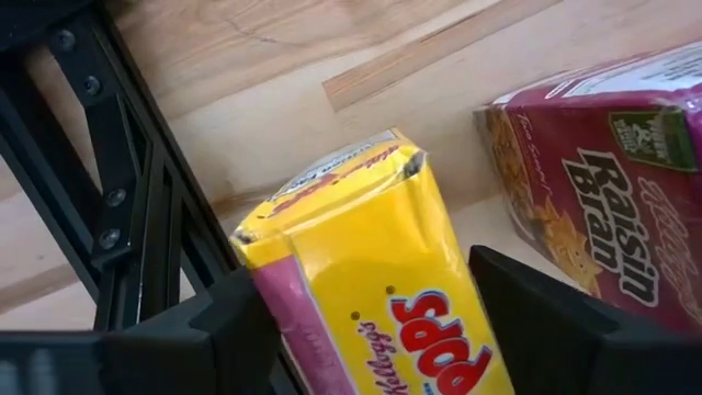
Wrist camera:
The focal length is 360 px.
Camera distance of pixel 461,315? 7.9 cm
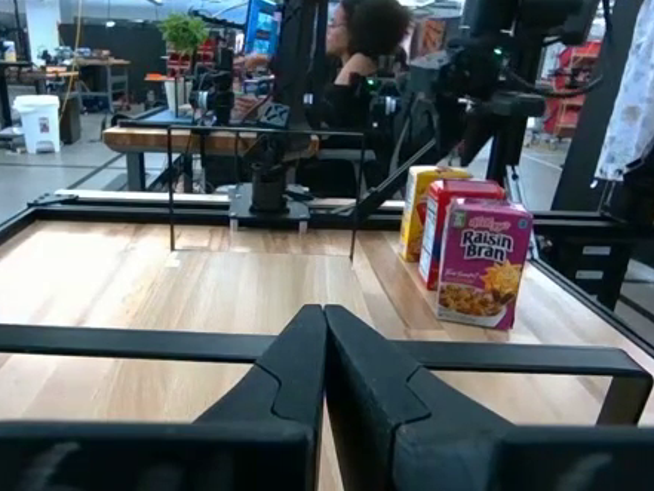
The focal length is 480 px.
Camera distance of pixel 312,355? 7.9 cm
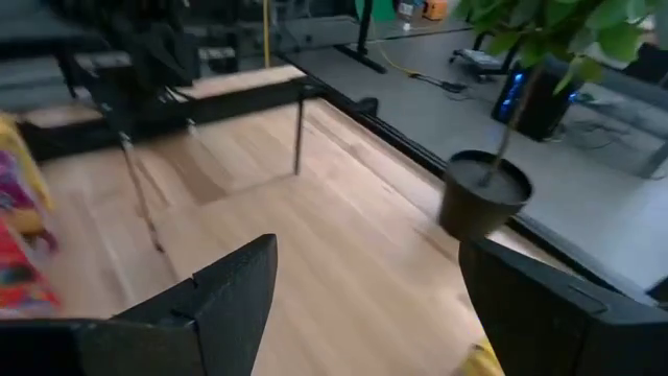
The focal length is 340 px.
Camera distance of pixel 497,140? 275.7 cm
